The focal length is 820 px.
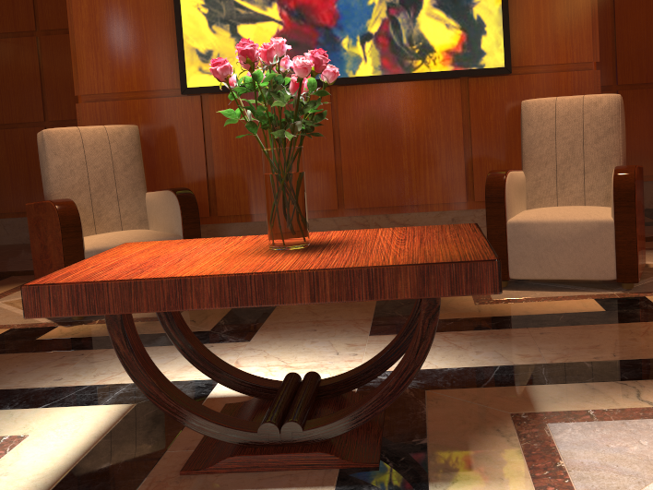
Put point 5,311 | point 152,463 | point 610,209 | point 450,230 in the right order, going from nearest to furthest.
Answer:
point 152,463, point 450,230, point 610,209, point 5,311

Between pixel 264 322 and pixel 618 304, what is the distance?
1611 mm

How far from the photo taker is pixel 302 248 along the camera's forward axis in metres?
2.33

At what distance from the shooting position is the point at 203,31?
4910 millimetres

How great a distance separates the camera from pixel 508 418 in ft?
7.80

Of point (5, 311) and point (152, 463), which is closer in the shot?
point (152, 463)

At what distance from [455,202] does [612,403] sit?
2.64 meters

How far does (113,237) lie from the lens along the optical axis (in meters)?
4.30

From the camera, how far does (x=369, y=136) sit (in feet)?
16.3

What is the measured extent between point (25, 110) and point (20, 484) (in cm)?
583

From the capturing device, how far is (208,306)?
2010 millimetres

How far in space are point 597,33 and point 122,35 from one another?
9.48ft

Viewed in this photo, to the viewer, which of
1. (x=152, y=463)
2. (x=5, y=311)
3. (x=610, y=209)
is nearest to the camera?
(x=152, y=463)

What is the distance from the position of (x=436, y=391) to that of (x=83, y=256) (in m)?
2.16

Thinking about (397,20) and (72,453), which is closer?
(72,453)

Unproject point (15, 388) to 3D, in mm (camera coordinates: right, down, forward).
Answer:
(-1128, 516, 3097)

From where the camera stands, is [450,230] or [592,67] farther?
[592,67]

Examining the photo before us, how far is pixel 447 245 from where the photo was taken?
2.19m

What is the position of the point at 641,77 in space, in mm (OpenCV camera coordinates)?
(2706, -1431, 6795)

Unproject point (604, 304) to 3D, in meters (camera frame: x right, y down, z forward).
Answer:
(1.26, 0.27, 3.64)

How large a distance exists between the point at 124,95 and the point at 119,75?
0.13 m

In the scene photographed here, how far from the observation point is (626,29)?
266 inches

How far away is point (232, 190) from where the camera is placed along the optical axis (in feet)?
16.7
